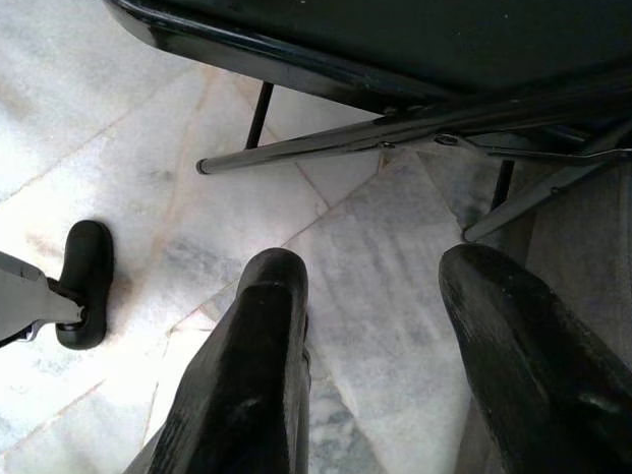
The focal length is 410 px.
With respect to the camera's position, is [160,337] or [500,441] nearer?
[500,441]

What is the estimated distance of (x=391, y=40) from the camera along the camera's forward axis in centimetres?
23.3

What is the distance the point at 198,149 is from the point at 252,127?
19.0cm

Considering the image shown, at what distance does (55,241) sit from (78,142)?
15.6 cm

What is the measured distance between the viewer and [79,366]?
0.624 metres

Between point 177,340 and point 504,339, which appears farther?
point 177,340

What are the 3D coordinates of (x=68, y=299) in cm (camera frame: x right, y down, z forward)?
(-33.0, 8.3, 54.6)

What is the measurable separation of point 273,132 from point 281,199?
10.5 cm

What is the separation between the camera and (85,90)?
623 millimetres

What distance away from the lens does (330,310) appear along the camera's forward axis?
648 millimetres

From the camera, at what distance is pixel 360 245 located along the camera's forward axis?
65.0 centimetres

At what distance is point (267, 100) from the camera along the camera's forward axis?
0.477 m

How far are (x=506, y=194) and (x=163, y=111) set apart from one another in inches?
19.79

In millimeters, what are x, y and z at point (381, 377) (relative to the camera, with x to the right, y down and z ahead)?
(102, 221, 647)

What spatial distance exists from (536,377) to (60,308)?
58.3cm

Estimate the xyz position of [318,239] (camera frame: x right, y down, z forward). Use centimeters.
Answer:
(0.3, 0.4, 64.7)

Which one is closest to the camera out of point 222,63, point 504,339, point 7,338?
point 504,339

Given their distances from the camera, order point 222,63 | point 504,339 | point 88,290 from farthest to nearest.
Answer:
point 88,290
point 222,63
point 504,339

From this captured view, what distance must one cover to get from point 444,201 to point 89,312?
1.828 feet

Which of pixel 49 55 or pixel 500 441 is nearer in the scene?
pixel 500 441

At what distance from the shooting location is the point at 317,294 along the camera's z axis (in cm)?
64.7

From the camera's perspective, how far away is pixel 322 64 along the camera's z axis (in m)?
0.240

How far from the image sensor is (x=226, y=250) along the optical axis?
25.07 inches
